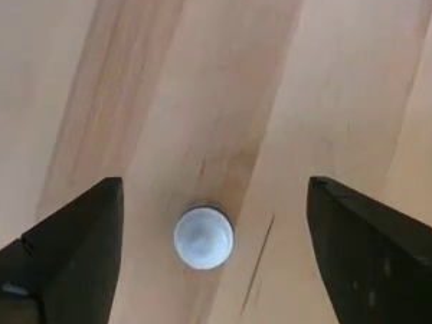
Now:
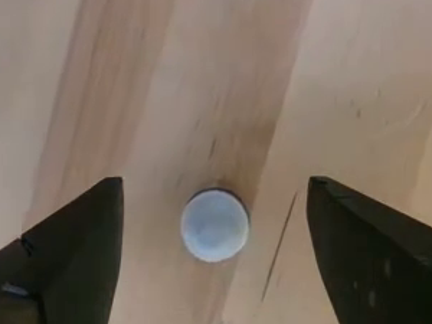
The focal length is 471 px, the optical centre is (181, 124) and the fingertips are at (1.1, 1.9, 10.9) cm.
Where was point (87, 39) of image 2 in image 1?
[90, 74]
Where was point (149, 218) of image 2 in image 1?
[144, 229]
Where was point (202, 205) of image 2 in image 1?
[193, 219]
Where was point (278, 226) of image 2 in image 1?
[259, 241]
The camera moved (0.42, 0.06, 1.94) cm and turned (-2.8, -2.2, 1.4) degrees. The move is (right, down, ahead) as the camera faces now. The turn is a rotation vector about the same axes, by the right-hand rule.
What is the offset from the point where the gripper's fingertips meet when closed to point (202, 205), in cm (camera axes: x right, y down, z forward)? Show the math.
In image 1: (193, 219)
Lens distortion: small, but the parallax is too slight for a reliable depth
Depth ~ 12.2 cm
Right of the camera = (x - centre x) * depth / focal length = (202 - 181) * 12.2 / 471 = 0.5 cm
Down from the camera = (y - centre y) * depth / focal length = (205 - 124) * 12.2 / 471 = 2.1 cm
Offset = (right, down, depth) - fingertips = (0.5, 2.1, 12.2) - (1.1, 1.9, 10.9) = (-0.6, 0.2, 1.3) cm
Between the fingers? maybe
